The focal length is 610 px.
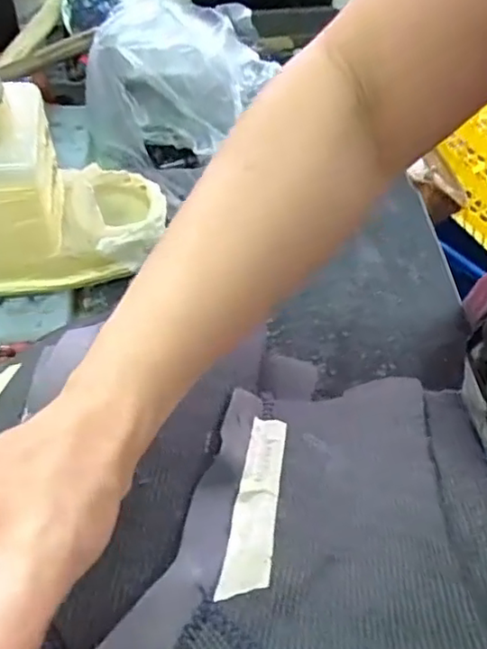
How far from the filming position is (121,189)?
1.755 feet

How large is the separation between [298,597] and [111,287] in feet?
1.069

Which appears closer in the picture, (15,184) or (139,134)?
(15,184)

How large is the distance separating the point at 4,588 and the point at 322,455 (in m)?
0.226

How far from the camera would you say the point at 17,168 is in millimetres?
418

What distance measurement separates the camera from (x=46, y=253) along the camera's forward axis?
0.472 meters

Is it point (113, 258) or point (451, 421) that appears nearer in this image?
point (451, 421)

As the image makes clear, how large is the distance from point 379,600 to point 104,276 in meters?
0.345

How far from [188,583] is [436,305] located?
14.21 inches

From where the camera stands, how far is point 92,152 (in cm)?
61.8

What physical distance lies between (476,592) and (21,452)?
0.230m

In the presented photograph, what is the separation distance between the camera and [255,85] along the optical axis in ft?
2.064

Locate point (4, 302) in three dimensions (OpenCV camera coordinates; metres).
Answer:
(-0.197, -0.018, 0.492)

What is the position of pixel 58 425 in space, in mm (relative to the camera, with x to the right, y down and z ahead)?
(-62, 34, 200)

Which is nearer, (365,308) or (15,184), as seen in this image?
(15,184)

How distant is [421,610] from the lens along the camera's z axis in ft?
0.791

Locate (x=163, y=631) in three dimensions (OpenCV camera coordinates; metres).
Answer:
(-0.032, 0.124, 0.236)

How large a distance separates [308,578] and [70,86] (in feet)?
1.838

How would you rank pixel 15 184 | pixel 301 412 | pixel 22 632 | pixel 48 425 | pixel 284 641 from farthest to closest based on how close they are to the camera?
pixel 15 184
pixel 301 412
pixel 284 641
pixel 48 425
pixel 22 632

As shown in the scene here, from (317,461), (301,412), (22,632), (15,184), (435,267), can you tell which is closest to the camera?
(22,632)

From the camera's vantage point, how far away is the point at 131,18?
0.529m

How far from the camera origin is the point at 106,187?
1.742 feet

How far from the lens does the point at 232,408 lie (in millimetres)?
344
